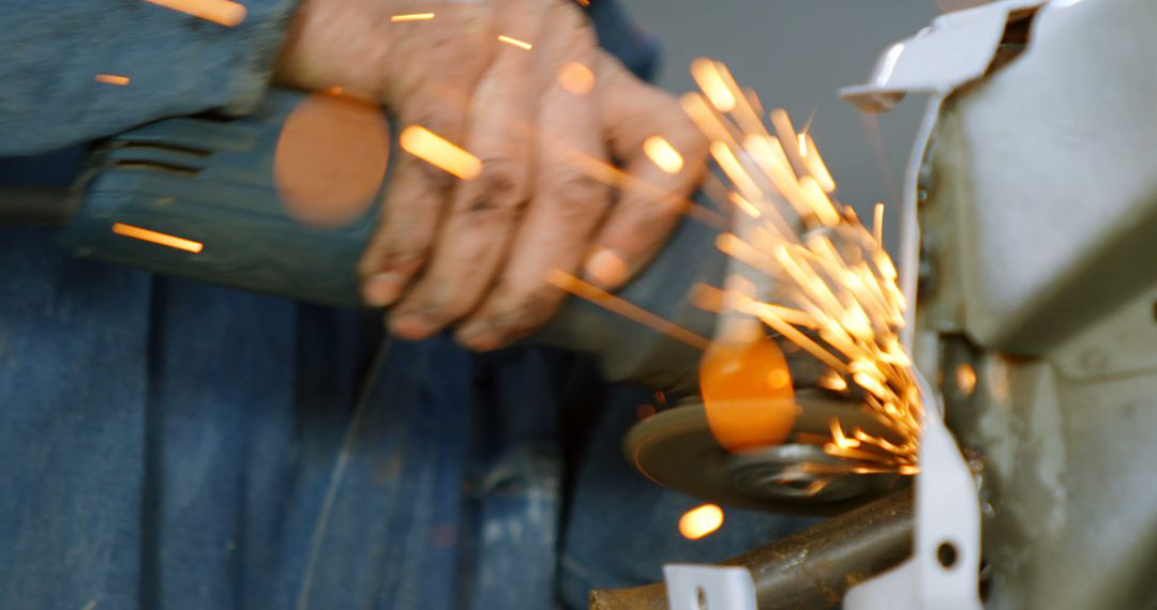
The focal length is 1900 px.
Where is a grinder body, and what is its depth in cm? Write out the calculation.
Location: (322, 260)
Edge pixels: (83, 182), (711, 330)
Apparent span = √((711 - 83)² + (330 - 182)²) = 645 px
Physical span ≈ 26.5 cm
Depth = focal length · physical span / apparent span = 1900 · 26.5 / 645 = 78.1 cm
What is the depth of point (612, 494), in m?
0.968
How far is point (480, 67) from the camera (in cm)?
81.2
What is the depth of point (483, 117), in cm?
79.7
